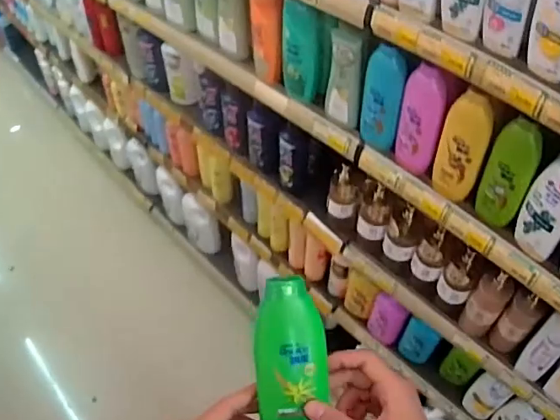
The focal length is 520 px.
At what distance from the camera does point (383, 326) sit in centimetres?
127.0

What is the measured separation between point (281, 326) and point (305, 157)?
727 millimetres

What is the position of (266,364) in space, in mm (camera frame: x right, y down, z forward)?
(-8, 128, 415)

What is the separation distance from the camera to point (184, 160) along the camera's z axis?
1.63m

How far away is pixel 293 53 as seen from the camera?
92.0 cm

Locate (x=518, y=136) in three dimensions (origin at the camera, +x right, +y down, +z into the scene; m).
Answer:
(0.336, -0.091, 0.668)

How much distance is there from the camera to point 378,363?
0.42 meters

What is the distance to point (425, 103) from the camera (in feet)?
2.49

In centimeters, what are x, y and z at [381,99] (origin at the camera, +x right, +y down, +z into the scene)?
(16.8, -17.5, 82.2)

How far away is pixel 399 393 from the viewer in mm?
402

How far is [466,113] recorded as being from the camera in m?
0.70

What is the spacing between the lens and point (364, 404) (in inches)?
17.77

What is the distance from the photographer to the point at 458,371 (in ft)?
3.91
